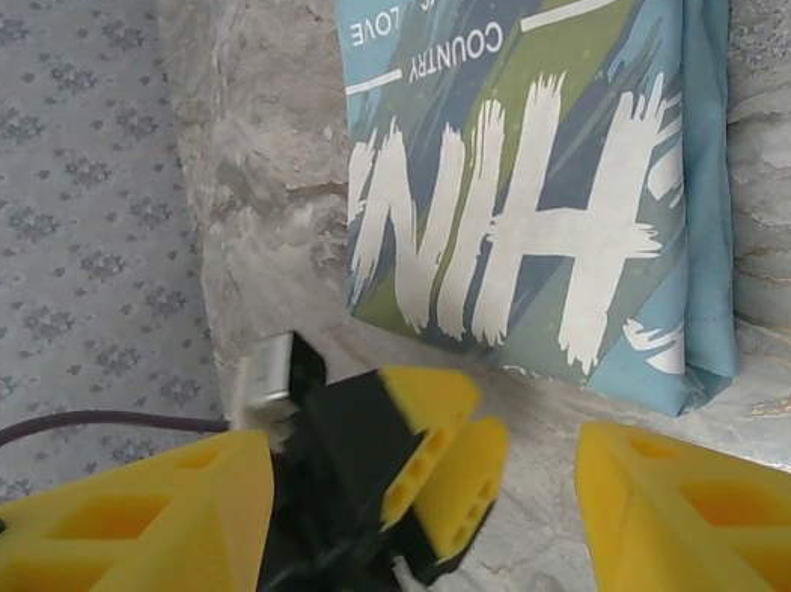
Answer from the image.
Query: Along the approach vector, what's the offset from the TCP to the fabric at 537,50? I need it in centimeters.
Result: approx. 16.8 centimeters
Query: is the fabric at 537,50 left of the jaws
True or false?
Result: false
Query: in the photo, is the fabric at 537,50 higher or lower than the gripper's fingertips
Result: higher
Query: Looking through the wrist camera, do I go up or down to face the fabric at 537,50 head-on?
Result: up
